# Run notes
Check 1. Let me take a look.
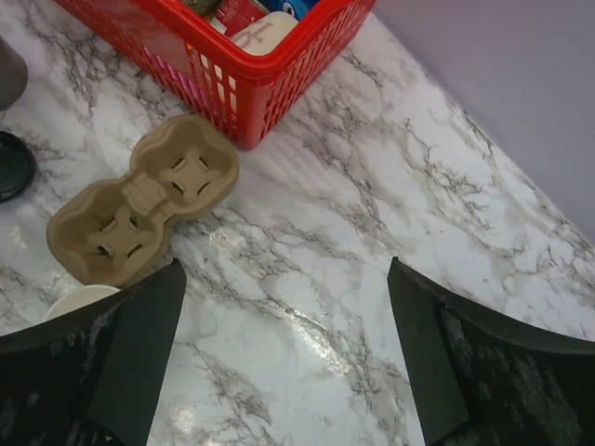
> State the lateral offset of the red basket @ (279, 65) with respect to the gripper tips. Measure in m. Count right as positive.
-0.007
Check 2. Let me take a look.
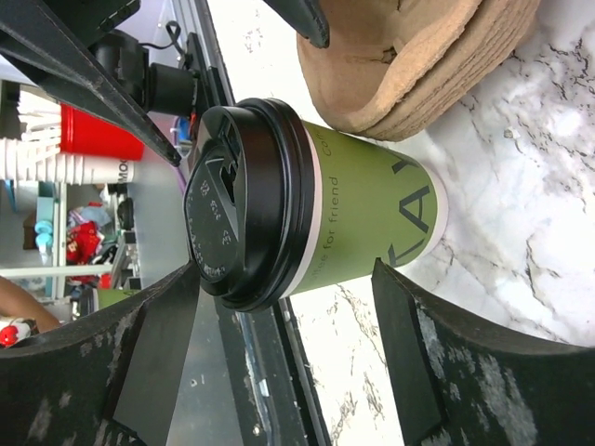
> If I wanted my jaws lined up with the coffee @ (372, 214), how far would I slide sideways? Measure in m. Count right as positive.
0.036
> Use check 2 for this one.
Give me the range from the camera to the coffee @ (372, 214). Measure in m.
0.151
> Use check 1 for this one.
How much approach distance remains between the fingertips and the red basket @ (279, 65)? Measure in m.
0.168
